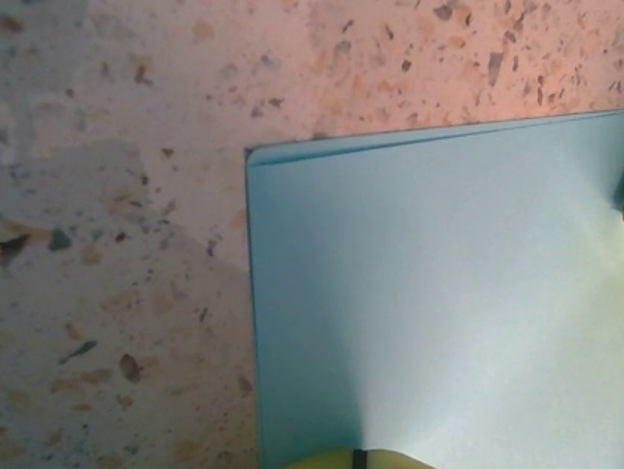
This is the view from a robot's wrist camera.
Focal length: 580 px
pixel (271, 371) depth value ... 3 in
pixel (233, 313) to pixel (396, 228) straight line ... 1 in
distance from pixel (368, 277) to pixel (279, 425) ... 1 in
depth of the paper at (449, 298) ... 4 in
depth of pixel (396, 228) ... 3 in
